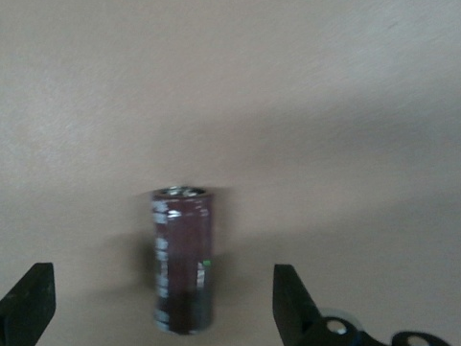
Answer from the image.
the dark brown electrolytic capacitor at (184,260) overall length: 6.5 cm
sensor-to-dark brown electrolytic capacitor at (184,260) distance: 16.2 cm
width across the dark brown electrolytic capacitor at (184,260): 2.4 cm
